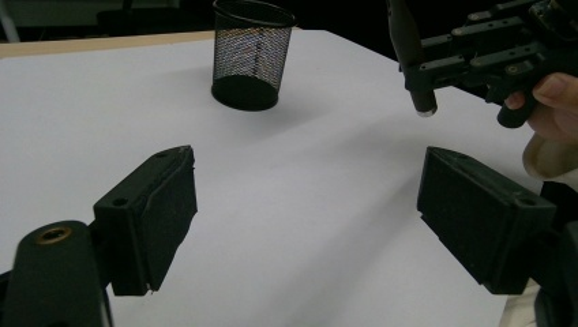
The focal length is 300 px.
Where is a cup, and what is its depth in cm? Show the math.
Position in the image: (250, 55)
Opposite edges: (215, 55), (286, 56)
Span in the image = sqrt((286 - 215)^2 + (56 - 55)^2) = 71 px
Physical span: about 7.6 cm
Depth = focal length * physical span / span in the image = 300 * 7.6 / 71 = 32.1 cm
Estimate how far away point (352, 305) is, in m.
0.186
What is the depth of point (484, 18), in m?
0.239
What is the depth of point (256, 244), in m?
0.207
